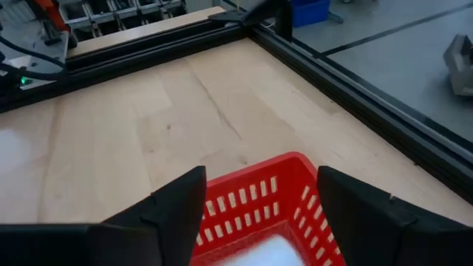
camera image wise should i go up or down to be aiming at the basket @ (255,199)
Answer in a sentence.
As shown by the wrist cam, the gripper reaches the basket @ (255,199) in aim by moving down.
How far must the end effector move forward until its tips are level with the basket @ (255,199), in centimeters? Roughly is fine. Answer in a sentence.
Looking down the gripper's axis, the fingertips are behind the basket @ (255,199) by 3 centimeters.
